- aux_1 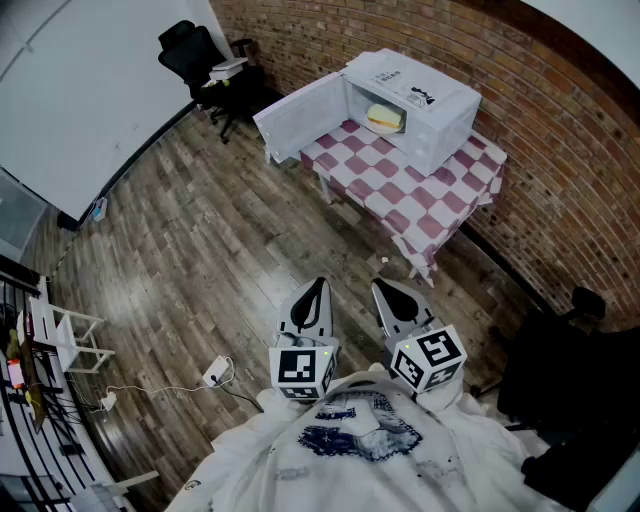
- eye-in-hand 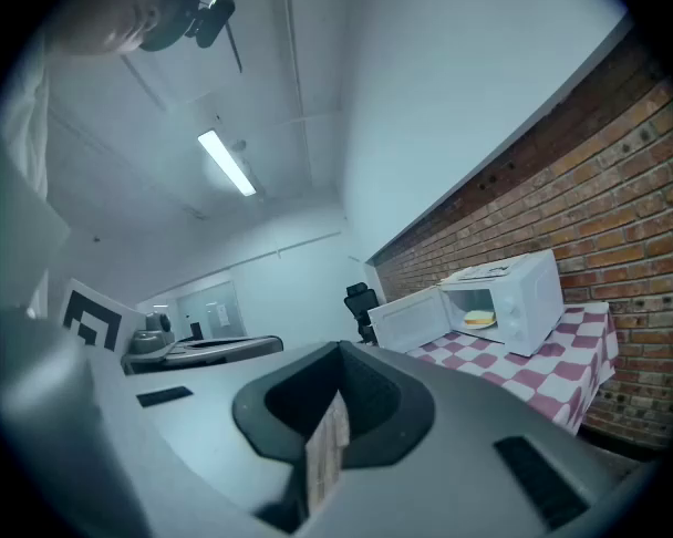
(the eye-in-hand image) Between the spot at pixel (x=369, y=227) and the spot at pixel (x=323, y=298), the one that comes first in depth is the spot at pixel (x=369, y=227).
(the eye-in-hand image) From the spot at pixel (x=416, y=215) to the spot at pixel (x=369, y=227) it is 3.6 feet.
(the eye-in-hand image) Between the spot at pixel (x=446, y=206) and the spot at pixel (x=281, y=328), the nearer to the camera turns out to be the spot at pixel (x=446, y=206).
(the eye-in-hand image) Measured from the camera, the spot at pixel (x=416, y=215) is 3.5 feet away.
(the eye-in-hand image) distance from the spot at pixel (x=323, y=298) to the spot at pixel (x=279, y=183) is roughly 7.6 feet
